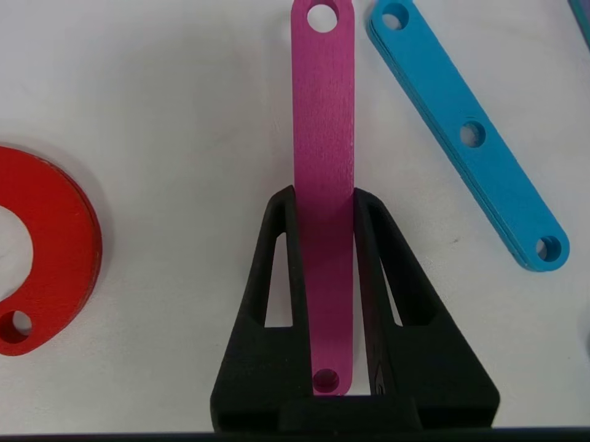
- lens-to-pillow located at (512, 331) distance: Not in view
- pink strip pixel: (322, 92)
